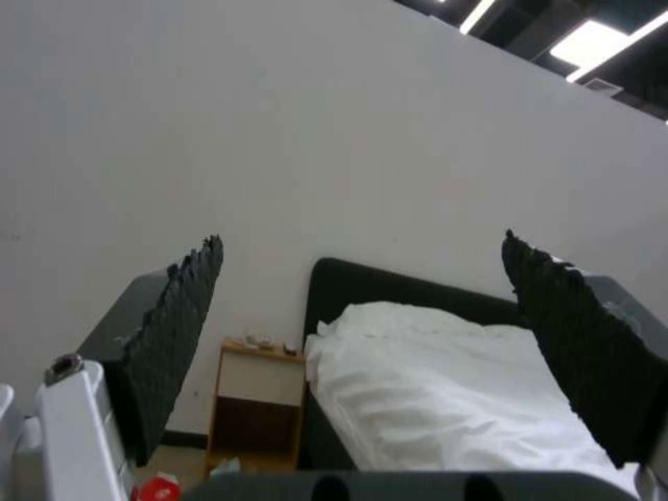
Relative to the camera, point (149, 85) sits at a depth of 5.7 feet.
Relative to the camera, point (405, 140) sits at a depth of 6.9 feet.
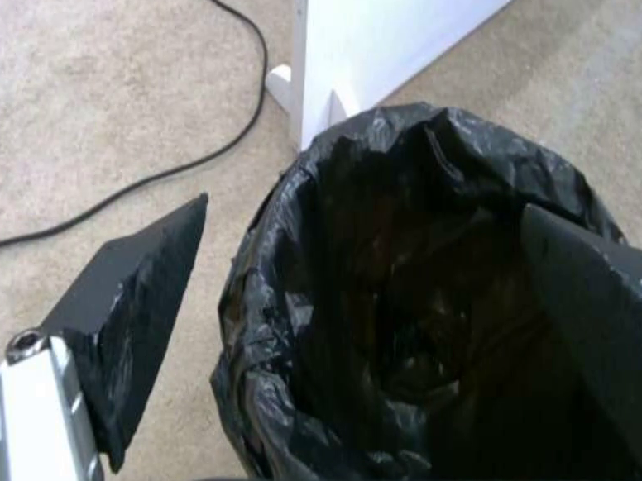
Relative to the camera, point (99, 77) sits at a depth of 2.3 feet.
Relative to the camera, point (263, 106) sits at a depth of 2.3 feet.
